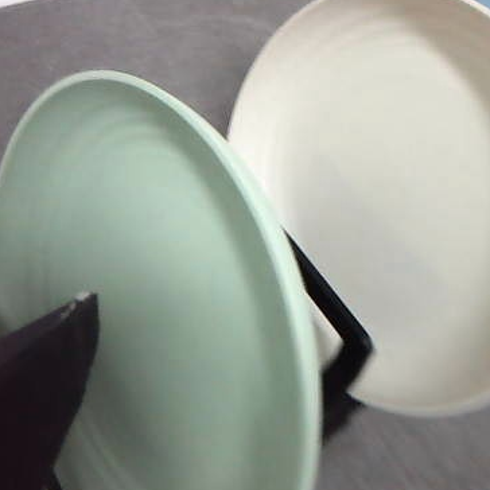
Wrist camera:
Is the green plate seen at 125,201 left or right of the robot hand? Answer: left
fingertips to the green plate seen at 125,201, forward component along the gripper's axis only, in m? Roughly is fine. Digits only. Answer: 0.11
